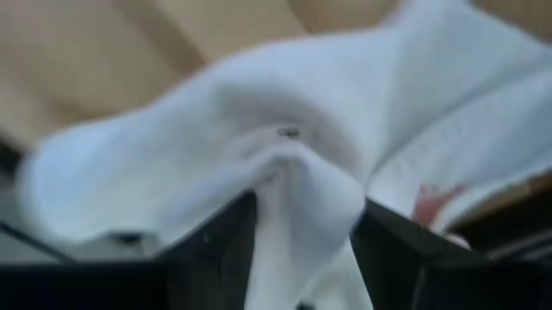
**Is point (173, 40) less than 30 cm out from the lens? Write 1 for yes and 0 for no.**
1

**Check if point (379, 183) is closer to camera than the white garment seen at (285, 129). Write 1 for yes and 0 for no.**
0

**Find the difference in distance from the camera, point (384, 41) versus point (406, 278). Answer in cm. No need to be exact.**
That's about 3 cm.

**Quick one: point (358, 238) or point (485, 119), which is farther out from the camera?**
It's point (485, 119).

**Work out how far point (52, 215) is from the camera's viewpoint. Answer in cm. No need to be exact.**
13 cm or so.

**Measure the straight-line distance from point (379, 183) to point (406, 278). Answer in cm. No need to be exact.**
Roughly 7 cm.

